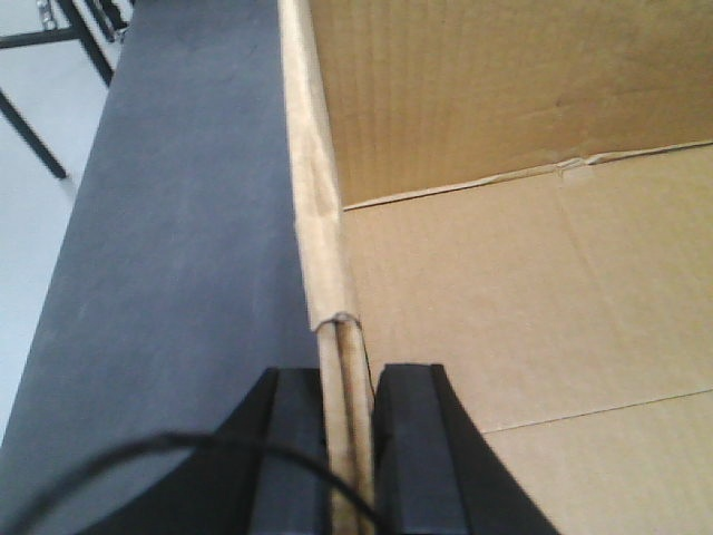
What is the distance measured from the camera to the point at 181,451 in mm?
442

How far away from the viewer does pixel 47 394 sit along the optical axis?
0.508m

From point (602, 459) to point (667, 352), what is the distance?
0.069 metres

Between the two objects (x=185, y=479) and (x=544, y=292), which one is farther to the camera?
(x=544, y=292)

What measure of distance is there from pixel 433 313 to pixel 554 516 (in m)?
0.110

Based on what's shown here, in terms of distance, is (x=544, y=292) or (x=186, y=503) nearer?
(x=186, y=503)

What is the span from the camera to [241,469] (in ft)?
0.240

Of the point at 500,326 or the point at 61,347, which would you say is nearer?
the point at 500,326

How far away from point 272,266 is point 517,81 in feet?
1.004

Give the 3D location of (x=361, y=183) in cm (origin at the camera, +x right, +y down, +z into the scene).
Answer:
(1.1, -3.6, 33.0)

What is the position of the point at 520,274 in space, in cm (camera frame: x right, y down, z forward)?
(10.1, 1.8, 31.3)

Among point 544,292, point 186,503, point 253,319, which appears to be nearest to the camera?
point 186,503

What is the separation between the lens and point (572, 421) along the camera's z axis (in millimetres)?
276

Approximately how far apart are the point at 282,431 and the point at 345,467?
11 millimetres

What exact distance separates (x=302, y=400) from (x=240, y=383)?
1.278 feet

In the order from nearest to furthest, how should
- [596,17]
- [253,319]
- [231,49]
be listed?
[596,17] < [253,319] < [231,49]

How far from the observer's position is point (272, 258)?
1.728 feet

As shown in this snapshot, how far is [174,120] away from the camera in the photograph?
0.737 m

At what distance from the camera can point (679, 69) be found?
284 millimetres

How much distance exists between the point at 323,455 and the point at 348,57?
0.192 meters

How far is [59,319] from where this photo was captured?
0.568 m

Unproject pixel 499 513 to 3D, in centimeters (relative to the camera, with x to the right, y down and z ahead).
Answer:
(1.9, 3.3, 6.8)

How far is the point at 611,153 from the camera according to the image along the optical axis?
0.345m
